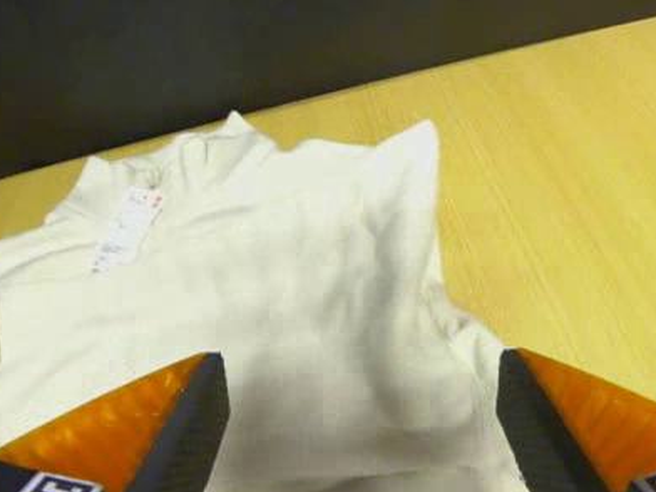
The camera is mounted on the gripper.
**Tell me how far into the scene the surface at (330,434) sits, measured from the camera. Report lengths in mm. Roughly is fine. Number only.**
271

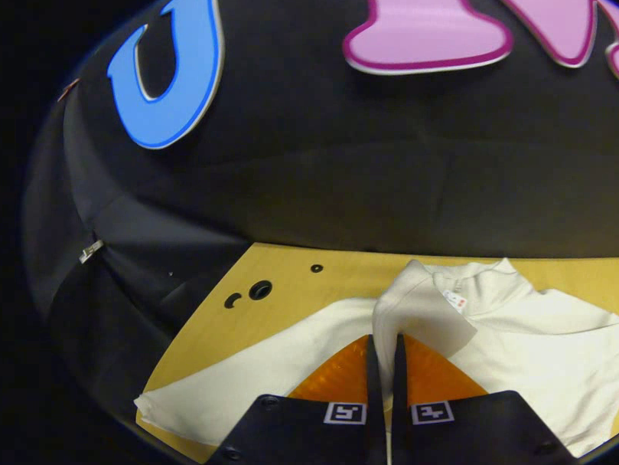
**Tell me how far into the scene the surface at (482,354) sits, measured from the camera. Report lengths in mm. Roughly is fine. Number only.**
198

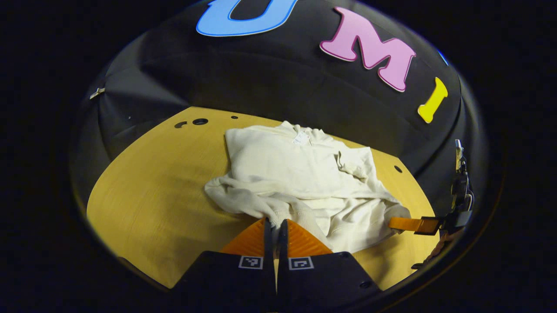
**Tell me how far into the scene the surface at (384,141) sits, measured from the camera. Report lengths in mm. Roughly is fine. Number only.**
476

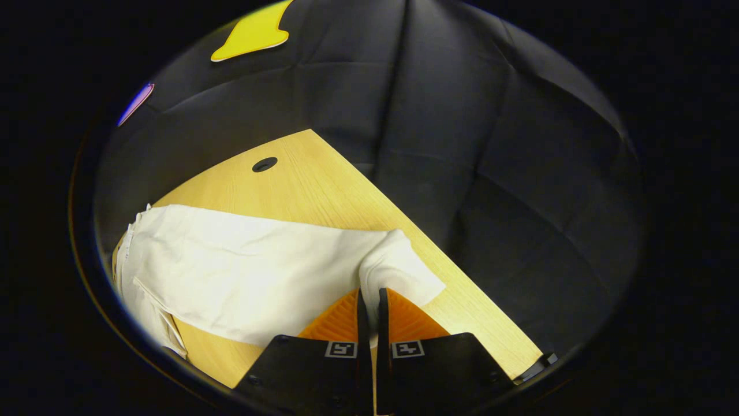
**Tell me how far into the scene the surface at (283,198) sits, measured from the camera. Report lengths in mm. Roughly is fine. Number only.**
245

